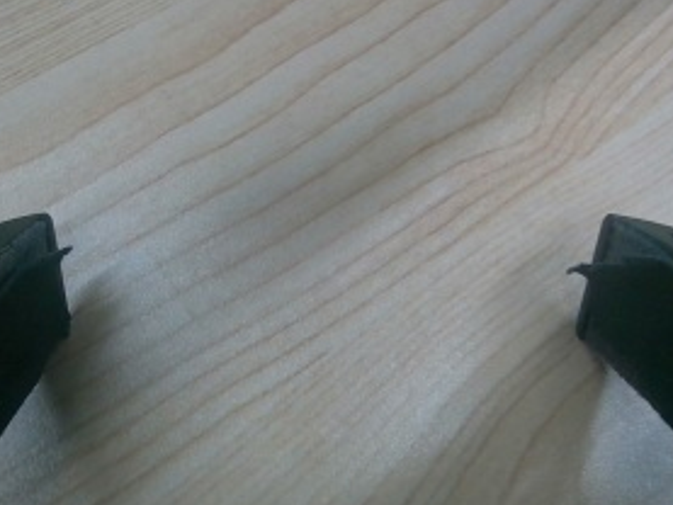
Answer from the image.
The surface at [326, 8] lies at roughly 5 inches from the camera.
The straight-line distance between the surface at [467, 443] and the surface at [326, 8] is 4 inches.
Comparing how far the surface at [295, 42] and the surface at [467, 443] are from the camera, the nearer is the surface at [467, 443].
